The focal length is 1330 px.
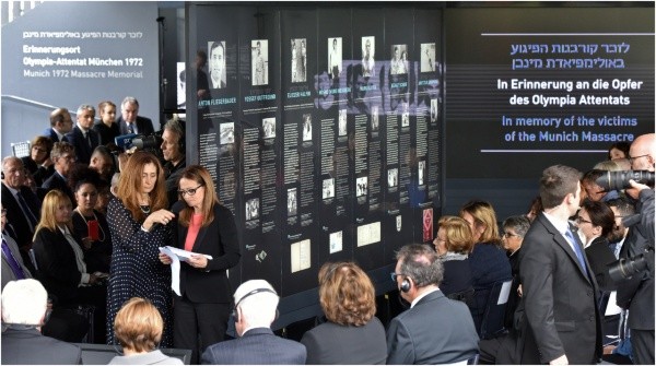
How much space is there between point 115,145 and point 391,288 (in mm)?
3206

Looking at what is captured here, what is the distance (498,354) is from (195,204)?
6.52 feet

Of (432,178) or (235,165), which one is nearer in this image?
(235,165)

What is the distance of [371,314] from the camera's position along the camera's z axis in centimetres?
595

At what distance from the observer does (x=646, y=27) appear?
13336 millimetres

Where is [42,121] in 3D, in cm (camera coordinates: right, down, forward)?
(-353, -76, 1639)

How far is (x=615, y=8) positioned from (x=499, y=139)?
1.76m

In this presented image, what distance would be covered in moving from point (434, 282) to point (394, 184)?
17.6 feet

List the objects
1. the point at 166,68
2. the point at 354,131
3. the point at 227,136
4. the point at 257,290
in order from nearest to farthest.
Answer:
the point at 257,290 → the point at 227,136 → the point at 354,131 → the point at 166,68

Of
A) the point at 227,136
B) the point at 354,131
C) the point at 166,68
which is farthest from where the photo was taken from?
the point at 166,68

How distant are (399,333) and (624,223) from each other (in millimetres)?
1430

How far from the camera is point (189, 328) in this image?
800 centimetres

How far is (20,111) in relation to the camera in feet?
53.6

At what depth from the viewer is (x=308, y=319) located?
9.81m

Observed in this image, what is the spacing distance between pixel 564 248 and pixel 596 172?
11.0ft

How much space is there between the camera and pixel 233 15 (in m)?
8.95

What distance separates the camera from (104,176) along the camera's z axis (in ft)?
37.6

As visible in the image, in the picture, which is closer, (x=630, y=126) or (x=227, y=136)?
(x=227, y=136)

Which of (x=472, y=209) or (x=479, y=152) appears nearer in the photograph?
(x=472, y=209)

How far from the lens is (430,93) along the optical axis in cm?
1198

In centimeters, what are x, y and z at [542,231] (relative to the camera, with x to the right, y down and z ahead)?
(103, 23, 640)

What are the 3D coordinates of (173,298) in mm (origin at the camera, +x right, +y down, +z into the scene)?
(-940, 704, 8078)

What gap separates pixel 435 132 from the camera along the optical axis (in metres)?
12.1
